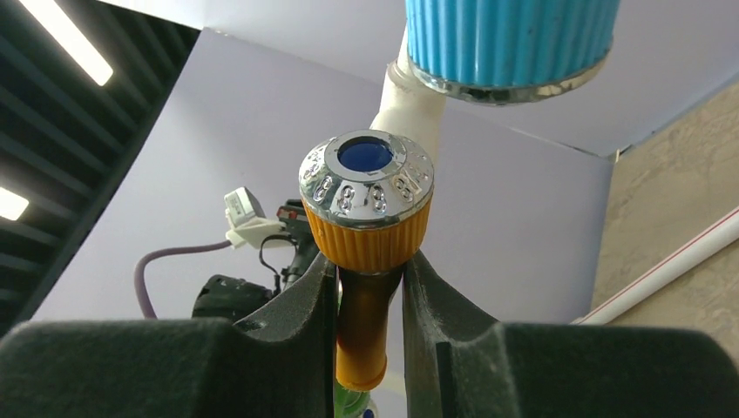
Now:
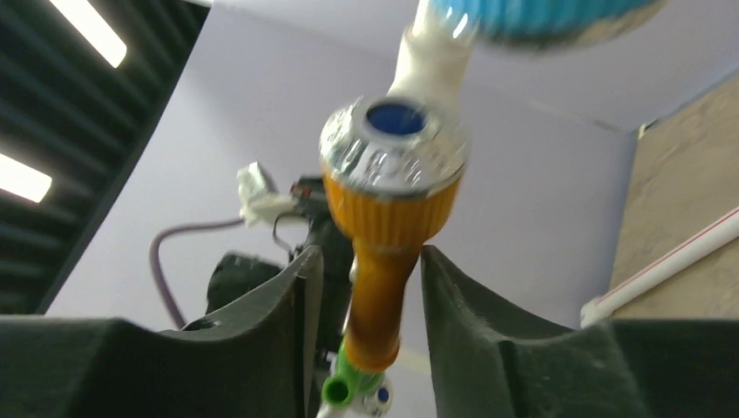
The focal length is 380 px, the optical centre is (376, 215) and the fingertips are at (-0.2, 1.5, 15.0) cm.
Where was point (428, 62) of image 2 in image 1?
[409, 95]
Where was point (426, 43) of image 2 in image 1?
[407, 78]
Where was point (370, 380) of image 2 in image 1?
[356, 400]
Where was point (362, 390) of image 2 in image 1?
[348, 411]
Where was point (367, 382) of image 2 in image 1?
[353, 403]
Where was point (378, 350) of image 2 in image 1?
[364, 369]
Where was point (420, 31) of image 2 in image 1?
[405, 67]
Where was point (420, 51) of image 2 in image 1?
[402, 86]
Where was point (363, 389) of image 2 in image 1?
[349, 410]
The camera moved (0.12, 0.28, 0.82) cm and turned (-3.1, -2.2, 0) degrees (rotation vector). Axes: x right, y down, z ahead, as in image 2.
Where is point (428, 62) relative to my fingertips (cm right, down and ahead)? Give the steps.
Match in image 1: (409, 95)
Lens distortion: small, but there's too little parallax to triangulate reliably
Depth: about 17.8 cm
Right of the camera = (x - centre x) * depth / focal length = (428 - 376) * 17.8 / 380 = 2.4 cm
Down from the camera = (y - centre y) * depth / focal length = (62 - 215) * 17.8 / 380 = -7.2 cm
Offset = (right, down, depth) - fingertips = (2.4, -7.2, 17.8) - (-0.2, 1.5, 15.0) = (2.6, -8.7, 2.8) cm
If I closed now, would that point be between the fingertips? no
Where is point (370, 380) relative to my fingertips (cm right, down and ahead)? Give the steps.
Match in image 1: (356, 400)
Lens distortion: small
Corrected for the turn = (356, 400) rotated by (3.1, 2.2, 0) degrees = (371, 375)
Shift in y = 375 - 380 = -5 px, too small to triangulate
Depth: about 27.1 cm
Right of the camera = (x - centre x) * depth / focal length = (370 - 376) * 27.1 / 380 = -0.4 cm
Down from the camera = (y - centre y) * depth / focal length = (380 - 215) * 27.1 / 380 = 11.8 cm
Offset = (right, down, depth) - fingertips = (-0.4, 11.8, 27.1) - (-0.2, 1.5, 15.0) = (-0.2, 10.3, 12.1) cm
If I closed now, would that point be between the fingertips? no
